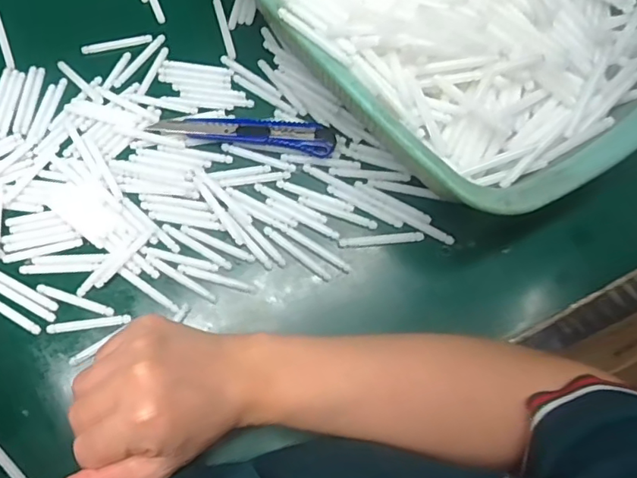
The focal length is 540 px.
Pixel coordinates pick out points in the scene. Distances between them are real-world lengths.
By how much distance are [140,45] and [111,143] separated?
9.1 cm

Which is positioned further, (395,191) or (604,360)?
(604,360)

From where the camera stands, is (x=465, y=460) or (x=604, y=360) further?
(x=604, y=360)

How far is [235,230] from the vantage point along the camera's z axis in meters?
0.391

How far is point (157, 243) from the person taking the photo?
0.384 meters

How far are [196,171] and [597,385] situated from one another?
10.81 inches

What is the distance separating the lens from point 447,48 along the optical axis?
360mm

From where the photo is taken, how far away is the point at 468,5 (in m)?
0.364

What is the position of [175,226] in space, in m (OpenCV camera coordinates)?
(-0.106, -0.009, 0.388)

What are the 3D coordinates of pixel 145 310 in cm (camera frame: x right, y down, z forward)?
(-12.3, 5.1, 37.4)

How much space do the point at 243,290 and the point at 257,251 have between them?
0.099 feet

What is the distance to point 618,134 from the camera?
35.8 centimetres

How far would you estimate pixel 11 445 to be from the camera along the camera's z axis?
0.342 metres

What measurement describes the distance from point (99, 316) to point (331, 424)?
0.171m

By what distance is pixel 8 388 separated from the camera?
1.149ft

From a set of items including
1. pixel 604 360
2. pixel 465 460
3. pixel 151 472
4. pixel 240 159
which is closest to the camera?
pixel 151 472

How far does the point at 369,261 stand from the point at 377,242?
0.048 feet

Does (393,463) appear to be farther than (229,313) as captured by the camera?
No

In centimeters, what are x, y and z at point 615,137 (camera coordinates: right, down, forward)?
(17.0, -6.1, 35.7)

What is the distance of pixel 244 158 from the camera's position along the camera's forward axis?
40.9 cm

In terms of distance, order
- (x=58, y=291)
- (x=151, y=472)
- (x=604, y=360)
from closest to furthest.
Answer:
(x=151, y=472) → (x=58, y=291) → (x=604, y=360)

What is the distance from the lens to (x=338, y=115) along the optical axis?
1.376 feet

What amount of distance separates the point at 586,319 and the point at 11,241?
62.1 centimetres
